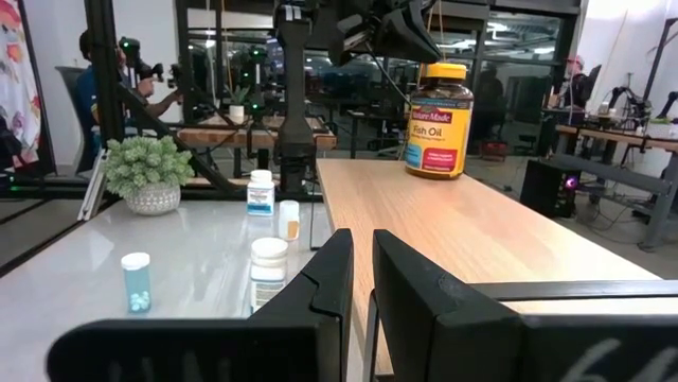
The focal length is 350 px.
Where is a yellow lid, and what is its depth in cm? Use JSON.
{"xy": [445, 71], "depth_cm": 42.3}
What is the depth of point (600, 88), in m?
3.96
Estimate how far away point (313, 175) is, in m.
0.77
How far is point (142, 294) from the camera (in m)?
0.38
